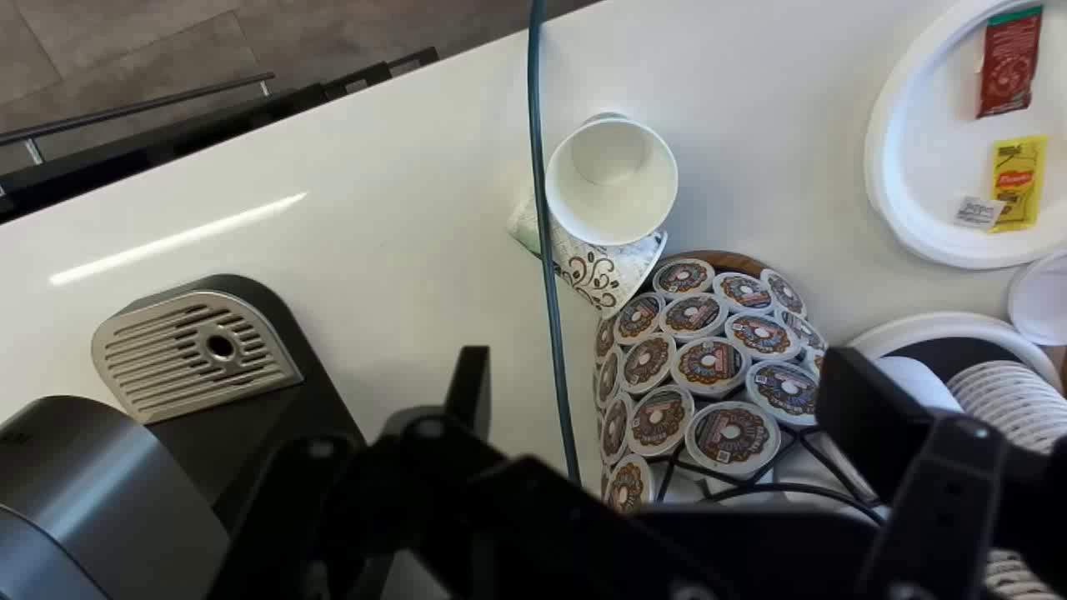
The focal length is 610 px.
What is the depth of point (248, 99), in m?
1.54
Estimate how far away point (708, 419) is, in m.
0.35
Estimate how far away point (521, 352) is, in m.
0.60
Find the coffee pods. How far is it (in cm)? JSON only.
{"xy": [708, 367], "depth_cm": 39.1}
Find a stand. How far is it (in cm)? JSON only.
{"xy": [718, 262], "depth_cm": 51.9}
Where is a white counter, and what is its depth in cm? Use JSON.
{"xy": [401, 241], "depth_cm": 56.1}
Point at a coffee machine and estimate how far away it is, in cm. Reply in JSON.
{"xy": [117, 483], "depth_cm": 36.5}
